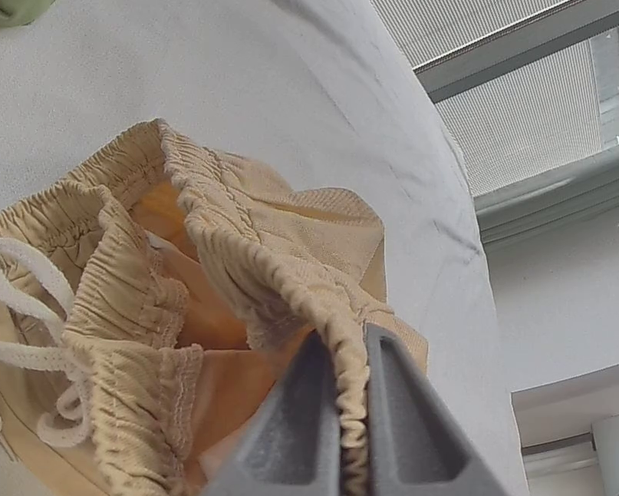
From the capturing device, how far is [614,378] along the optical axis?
71.77 inches

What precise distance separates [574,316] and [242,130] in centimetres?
204.5

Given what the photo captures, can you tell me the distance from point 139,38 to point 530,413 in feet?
8.62

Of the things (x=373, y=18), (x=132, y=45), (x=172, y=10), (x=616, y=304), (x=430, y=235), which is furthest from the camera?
(x=616, y=304)

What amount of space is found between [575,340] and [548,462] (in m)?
0.90

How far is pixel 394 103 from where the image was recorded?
0.85 metres

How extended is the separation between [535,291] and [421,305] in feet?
5.43

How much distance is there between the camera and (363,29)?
82.4cm

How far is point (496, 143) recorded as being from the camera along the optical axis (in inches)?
60.37

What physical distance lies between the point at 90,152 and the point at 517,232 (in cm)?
207.2

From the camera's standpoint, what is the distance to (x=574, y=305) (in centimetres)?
180.6

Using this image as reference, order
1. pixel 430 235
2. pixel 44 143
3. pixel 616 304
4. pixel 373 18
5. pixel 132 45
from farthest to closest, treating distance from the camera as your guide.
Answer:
1. pixel 616 304
2. pixel 373 18
3. pixel 430 235
4. pixel 132 45
5. pixel 44 143

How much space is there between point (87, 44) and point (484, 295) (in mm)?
1168

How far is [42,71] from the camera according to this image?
7.50 inches

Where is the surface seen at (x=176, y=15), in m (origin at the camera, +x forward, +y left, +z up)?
(0.291, 0.119, 0.189)

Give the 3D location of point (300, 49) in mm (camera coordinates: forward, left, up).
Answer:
(484, 16, 260)

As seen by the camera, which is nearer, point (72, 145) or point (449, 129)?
point (72, 145)

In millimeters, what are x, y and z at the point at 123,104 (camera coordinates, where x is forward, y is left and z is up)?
(240, 125, 88)

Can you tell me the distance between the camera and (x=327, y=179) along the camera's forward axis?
461 millimetres

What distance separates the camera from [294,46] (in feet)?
1.54

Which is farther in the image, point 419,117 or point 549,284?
point 549,284

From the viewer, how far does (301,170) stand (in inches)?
16.36

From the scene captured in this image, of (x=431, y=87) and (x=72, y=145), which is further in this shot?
(x=431, y=87)
